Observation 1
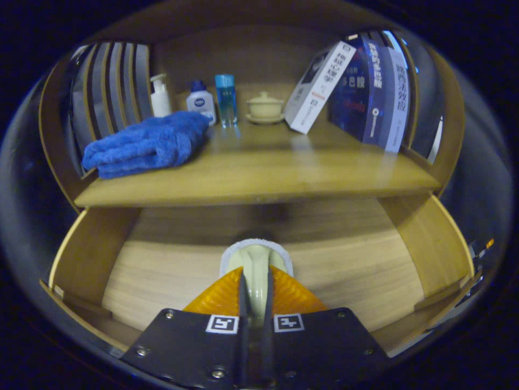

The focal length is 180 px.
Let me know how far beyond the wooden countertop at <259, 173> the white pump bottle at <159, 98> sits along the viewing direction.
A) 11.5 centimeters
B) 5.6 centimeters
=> A) 11.5 centimeters
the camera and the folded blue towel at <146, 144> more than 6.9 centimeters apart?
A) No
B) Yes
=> B) Yes
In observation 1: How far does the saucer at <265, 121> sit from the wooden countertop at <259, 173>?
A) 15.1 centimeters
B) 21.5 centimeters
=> B) 21.5 centimeters
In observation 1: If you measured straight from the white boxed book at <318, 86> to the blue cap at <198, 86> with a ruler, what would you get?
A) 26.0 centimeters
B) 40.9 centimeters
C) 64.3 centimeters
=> A) 26.0 centimeters
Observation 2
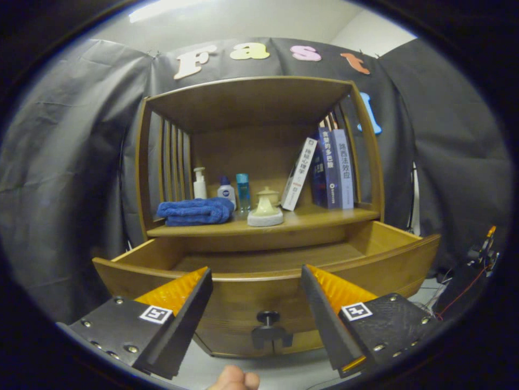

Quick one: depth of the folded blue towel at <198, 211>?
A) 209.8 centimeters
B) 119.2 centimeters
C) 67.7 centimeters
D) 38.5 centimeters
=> D) 38.5 centimeters
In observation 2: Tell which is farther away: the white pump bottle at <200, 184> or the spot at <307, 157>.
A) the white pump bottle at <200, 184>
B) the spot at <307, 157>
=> A) the white pump bottle at <200, 184>
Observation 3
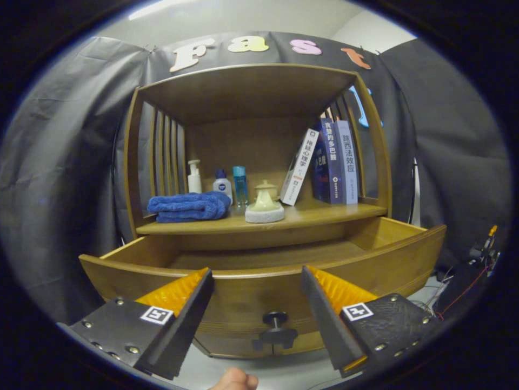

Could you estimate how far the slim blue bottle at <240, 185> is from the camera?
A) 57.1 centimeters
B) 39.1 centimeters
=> A) 57.1 centimeters
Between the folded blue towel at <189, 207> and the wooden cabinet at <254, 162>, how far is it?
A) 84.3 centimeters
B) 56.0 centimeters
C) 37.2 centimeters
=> C) 37.2 centimeters
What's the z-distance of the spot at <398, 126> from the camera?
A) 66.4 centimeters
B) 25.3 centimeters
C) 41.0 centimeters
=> A) 66.4 centimeters
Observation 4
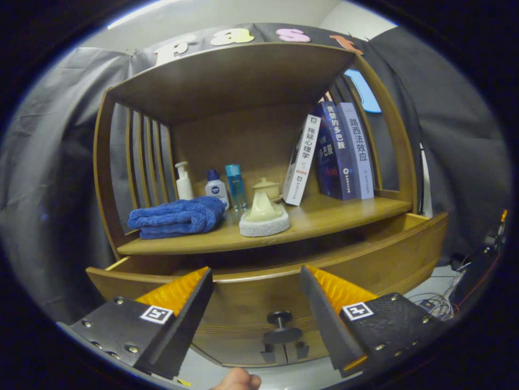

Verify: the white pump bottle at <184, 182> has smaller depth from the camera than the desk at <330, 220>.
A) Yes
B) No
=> B) No
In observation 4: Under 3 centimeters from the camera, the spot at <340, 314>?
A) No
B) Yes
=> A) No
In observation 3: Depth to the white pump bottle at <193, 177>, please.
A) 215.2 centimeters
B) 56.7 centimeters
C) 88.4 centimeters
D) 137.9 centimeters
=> B) 56.7 centimeters
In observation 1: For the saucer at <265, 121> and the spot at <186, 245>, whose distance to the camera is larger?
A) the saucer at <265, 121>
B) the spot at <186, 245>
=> A) the saucer at <265, 121>
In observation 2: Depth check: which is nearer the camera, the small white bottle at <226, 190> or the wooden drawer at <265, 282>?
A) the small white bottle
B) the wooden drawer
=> B) the wooden drawer
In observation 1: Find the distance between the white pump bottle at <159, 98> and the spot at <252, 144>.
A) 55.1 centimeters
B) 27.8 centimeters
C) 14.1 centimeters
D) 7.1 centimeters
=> B) 27.8 centimeters
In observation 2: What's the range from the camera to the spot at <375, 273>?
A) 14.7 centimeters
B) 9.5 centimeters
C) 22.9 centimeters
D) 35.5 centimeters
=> A) 14.7 centimeters
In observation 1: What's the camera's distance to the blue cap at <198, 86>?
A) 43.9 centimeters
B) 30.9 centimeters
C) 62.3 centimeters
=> B) 30.9 centimeters
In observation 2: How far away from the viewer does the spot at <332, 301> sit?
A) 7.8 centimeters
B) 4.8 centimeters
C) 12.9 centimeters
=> A) 7.8 centimeters
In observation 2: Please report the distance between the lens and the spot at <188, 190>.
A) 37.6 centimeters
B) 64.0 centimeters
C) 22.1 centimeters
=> B) 64.0 centimeters
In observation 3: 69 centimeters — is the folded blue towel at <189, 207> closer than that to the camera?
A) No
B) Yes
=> B) Yes
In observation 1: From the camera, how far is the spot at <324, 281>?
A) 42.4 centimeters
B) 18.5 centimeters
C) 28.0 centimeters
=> B) 18.5 centimeters
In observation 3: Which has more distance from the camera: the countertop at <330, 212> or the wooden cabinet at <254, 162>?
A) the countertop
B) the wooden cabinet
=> B) the wooden cabinet
